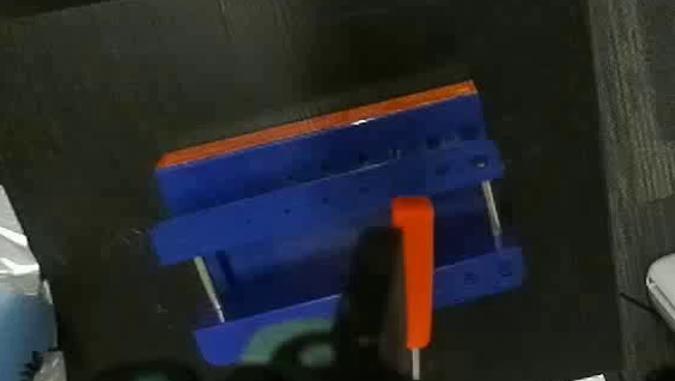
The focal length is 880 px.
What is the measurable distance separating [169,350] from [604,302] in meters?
0.281

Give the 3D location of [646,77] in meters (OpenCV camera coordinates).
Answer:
(0.517, -0.193, 1.420)

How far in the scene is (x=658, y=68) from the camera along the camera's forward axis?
1415 mm

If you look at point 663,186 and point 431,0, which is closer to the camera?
point 431,0

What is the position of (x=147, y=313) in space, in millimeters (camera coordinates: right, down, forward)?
(-113, 76, 566)

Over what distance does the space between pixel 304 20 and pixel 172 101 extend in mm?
87

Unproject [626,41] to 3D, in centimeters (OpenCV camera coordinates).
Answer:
(47.4, -24.8, 140.2)

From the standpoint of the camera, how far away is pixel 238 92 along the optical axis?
20.65 inches

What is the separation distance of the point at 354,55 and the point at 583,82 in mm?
136

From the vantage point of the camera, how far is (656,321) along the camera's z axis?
5.031 ft

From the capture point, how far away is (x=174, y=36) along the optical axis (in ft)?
1.701

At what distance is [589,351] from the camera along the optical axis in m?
0.574

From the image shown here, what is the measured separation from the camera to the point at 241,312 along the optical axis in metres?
0.562

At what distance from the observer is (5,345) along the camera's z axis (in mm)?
506

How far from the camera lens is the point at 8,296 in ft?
1.823

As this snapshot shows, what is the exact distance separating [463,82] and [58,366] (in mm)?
302

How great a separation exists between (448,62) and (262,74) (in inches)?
4.20

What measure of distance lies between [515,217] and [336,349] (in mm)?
454

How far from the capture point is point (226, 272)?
1.826 feet
